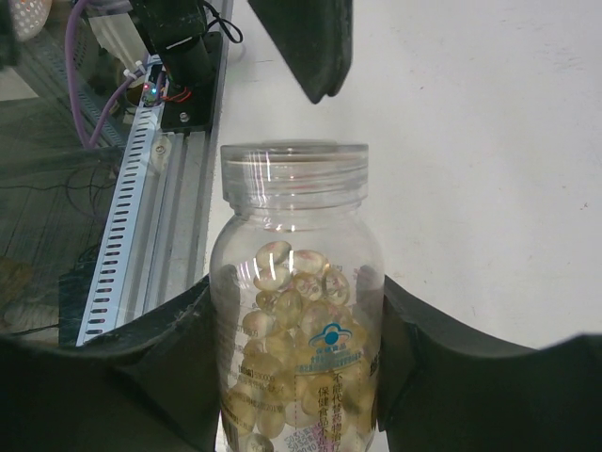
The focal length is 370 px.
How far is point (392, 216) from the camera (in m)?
0.399
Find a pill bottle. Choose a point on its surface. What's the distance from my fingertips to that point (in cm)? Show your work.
Where the fingertips would meet: pixel (298, 272), depth ≈ 14.9 cm
Pill bottle: pixel (297, 275), depth ≈ 8.6 cm
Forward = object depth - fingertip depth = 8.6 - 14.9 = -6.3 cm
Right of the fingertips ≈ 0.0 cm
Down from the fingertips ≈ -0.7 cm
Total distance = √(forward² + right² + down²) = √((-6.3)² + 0.0² + (-0.7)²) = 6.3 cm
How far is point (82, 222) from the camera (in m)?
0.985
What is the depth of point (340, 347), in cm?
9.0
